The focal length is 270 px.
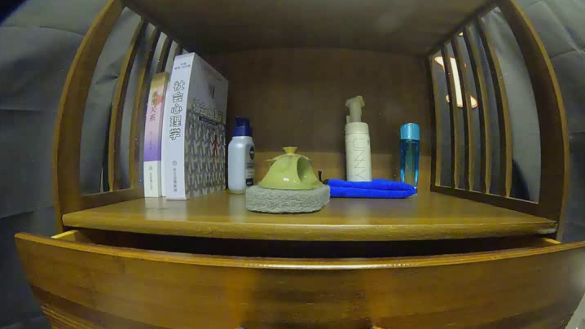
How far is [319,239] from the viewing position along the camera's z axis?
0.18m

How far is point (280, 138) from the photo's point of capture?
53.9cm

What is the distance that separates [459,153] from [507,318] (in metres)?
0.35

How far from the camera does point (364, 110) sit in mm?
533

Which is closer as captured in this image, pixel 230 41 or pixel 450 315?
pixel 450 315

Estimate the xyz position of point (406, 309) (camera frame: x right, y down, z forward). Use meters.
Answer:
(0.065, 0.091, 0.119)

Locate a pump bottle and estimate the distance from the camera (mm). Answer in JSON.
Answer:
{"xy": [357, 140], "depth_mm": 445}

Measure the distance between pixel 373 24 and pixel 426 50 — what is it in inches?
6.22

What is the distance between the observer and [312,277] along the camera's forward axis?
122mm

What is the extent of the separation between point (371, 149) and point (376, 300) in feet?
1.44

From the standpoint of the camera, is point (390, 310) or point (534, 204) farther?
point (534, 204)

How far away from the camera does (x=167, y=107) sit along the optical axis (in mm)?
345

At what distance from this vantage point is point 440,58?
0.46m

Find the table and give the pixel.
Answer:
(308, 218)

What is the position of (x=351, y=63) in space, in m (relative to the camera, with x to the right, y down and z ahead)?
(0.122, -0.262, 0.541)

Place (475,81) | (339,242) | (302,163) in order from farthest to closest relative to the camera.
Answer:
(475,81), (302,163), (339,242)

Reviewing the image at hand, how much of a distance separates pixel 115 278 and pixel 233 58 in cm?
56.0

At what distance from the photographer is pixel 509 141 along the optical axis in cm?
26.3

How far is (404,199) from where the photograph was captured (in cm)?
36.0
